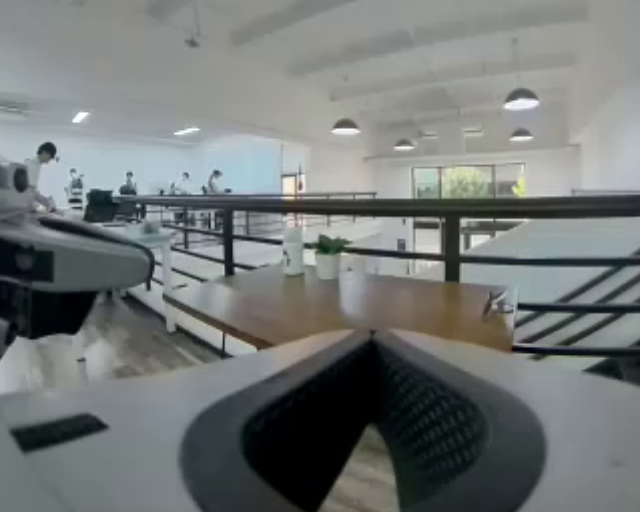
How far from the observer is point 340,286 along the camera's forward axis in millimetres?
1152

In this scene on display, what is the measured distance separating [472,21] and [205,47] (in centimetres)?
490.8

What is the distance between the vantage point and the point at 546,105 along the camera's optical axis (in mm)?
4710

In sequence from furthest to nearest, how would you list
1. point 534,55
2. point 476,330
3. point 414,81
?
point 414,81 → point 534,55 → point 476,330

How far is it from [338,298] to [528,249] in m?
2.092

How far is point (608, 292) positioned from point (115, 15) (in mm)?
7062

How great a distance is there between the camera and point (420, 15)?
11.736 ft

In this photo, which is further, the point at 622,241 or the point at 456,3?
the point at 456,3

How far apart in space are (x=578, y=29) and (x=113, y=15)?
748.8 cm

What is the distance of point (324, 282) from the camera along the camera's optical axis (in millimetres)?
1204

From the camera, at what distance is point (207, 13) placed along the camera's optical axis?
375.1cm

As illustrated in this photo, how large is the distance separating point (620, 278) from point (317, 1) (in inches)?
199.41

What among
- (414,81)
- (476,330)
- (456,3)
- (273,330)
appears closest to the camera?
(476,330)

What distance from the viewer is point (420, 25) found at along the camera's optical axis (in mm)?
3868

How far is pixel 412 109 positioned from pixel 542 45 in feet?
9.818

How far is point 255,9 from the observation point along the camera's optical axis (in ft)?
12.258

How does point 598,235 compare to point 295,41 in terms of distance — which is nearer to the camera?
point 598,235

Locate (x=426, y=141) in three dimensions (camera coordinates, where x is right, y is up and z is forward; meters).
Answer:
(2.294, 2.434, 5.956)

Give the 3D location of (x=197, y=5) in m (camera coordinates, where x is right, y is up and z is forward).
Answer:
(-2.027, 3.613, 3.498)

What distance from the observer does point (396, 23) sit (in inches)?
152.88

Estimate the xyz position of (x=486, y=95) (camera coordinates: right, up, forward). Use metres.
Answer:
(3.513, 3.297, 5.172)

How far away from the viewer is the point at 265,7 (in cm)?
369.2

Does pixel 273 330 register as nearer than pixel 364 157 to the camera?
Yes
